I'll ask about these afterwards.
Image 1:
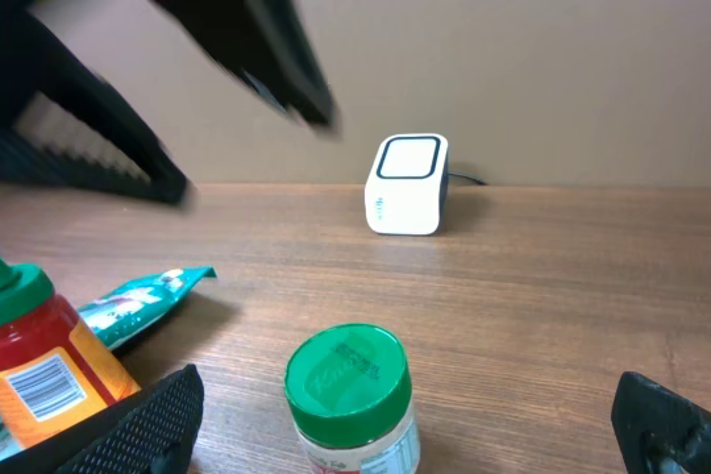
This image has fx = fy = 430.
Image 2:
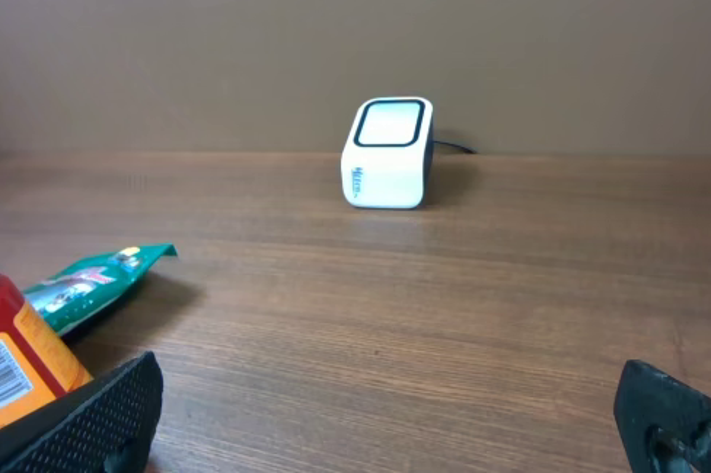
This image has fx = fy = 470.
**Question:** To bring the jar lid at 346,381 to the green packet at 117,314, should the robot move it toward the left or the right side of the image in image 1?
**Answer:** left

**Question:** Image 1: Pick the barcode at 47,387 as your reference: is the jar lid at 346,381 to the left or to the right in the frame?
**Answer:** right

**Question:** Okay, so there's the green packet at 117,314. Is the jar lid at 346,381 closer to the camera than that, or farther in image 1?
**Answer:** closer

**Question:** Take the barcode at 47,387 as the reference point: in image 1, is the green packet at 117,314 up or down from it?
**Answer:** up

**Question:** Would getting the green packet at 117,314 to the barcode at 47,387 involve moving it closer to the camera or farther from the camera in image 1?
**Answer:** closer

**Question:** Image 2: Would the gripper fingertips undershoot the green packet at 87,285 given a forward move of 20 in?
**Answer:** no

